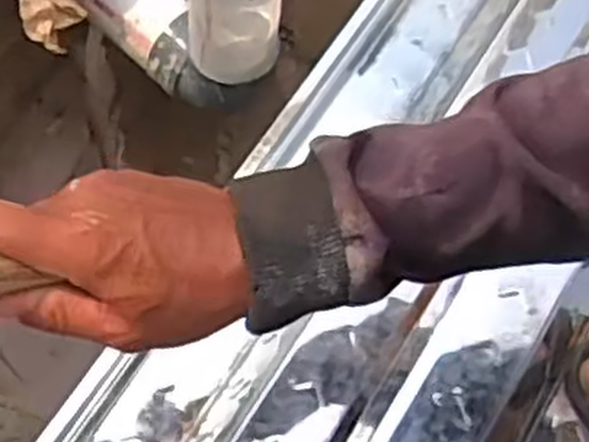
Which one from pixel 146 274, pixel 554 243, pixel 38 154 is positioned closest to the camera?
pixel 146 274

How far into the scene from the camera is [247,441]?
57.7 centimetres

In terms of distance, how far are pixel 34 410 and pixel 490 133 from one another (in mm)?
388

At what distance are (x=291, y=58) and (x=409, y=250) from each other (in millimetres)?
644

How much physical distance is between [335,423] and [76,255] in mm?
285

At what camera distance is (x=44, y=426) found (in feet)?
1.993

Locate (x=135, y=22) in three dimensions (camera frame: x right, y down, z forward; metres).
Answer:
(-0.149, -0.185, 0.843)

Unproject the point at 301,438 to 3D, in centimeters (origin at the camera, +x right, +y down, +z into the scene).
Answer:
(0.5, 14.2, 58.3)

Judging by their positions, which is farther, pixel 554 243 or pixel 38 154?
pixel 38 154

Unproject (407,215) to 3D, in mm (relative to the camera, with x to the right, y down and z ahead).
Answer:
(47, -2, 379)

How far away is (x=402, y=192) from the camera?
1.241 feet

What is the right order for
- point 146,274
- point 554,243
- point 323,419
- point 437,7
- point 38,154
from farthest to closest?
1. point 38,154
2. point 437,7
3. point 323,419
4. point 554,243
5. point 146,274

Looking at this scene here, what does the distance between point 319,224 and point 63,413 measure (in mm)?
319

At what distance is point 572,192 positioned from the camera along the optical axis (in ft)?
1.230

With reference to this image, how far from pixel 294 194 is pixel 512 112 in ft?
0.322

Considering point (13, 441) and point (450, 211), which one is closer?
point (450, 211)

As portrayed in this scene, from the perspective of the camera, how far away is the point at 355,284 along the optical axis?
0.378 m

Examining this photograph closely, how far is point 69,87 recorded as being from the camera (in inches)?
40.73

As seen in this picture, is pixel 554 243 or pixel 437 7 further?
pixel 437 7

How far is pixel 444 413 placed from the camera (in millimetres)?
593

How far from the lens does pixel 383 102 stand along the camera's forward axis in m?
0.730

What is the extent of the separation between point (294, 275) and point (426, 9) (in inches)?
18.27

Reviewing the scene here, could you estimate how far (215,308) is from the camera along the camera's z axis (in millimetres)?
376
